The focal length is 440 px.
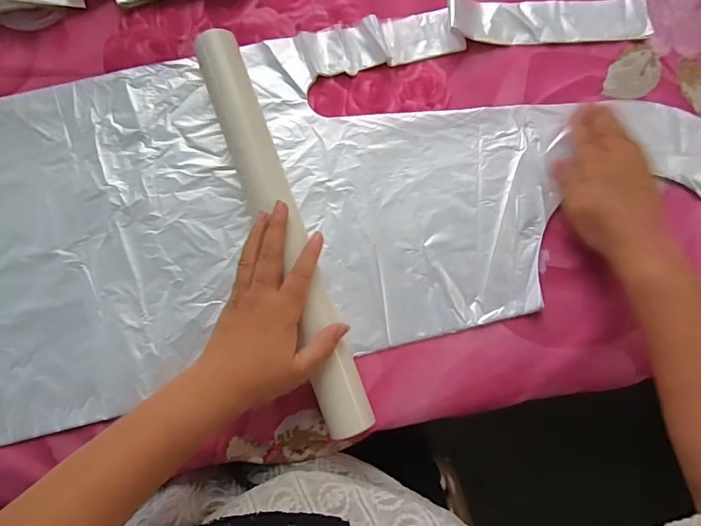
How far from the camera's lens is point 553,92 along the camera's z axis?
43.1 centimetres

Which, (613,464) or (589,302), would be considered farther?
(613,464)

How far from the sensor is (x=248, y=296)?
0.344 m

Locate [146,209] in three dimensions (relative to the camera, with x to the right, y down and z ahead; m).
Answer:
(-0.187, -0.049, 0.407)

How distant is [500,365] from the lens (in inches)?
15.54

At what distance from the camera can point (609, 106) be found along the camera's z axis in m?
0.415

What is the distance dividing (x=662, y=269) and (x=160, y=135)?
1.442ft

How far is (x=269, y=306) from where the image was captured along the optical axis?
0.339 meters

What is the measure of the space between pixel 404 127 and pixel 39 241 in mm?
349

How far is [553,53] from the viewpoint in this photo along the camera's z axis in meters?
0.435

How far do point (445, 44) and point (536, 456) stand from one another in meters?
0.768

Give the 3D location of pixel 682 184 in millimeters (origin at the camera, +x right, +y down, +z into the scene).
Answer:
(312, -74, 419)

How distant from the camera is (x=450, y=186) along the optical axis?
412 millimetres

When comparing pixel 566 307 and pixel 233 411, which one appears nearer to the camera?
pixel 233 411

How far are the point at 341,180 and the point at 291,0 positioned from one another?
0.185 metres

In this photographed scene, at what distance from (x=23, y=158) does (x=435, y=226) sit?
38.1cm

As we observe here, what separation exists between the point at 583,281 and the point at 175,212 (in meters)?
0.379

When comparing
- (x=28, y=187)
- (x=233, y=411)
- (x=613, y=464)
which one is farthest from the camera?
(x=613, y=464)

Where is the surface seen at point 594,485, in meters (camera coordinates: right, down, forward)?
(0.433, 0.394, 0.789)

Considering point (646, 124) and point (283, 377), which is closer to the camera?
point (283, 377)

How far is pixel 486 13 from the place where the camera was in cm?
42.7

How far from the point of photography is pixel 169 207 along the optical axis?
0.407 meters

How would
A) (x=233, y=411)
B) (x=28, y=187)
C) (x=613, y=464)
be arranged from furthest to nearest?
1. (x=613, y=464)
2. (x=28, y=187)
3. (x=233, y=411)
